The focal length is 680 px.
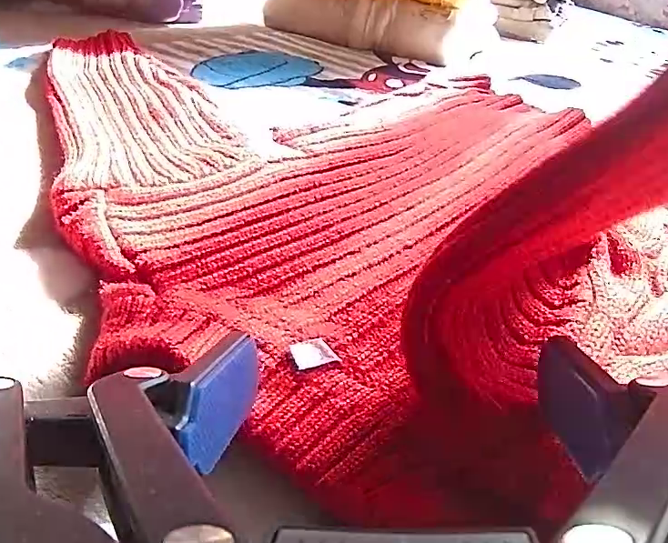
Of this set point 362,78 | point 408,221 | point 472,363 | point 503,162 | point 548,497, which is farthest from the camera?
point 362,78

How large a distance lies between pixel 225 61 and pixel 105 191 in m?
0.262

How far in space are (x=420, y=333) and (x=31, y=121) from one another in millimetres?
267

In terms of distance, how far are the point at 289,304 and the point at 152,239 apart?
0.193 feet

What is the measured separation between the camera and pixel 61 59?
15.91 inches

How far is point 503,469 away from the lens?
166mm

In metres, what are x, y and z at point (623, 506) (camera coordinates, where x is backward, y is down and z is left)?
(-0.064, 0.026, -0.030)

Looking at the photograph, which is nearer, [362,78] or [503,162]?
[503,162]

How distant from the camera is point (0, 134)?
1.070 ft

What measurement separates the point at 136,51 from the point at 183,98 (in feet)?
0.329

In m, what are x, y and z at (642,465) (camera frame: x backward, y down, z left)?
(-0.072, 0.024, -0.035)

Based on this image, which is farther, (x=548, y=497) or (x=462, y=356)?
(x=462, y=356)

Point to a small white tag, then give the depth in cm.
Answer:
[313,353], 19.0 cm

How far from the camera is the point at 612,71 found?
2.251 feet

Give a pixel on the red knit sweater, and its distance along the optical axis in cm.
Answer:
(335,245), 25.3 cm

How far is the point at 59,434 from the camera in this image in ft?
0.288

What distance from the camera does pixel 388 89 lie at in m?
0.476

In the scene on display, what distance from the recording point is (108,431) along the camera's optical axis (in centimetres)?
8.3

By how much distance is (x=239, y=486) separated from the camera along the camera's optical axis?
6.69 inches
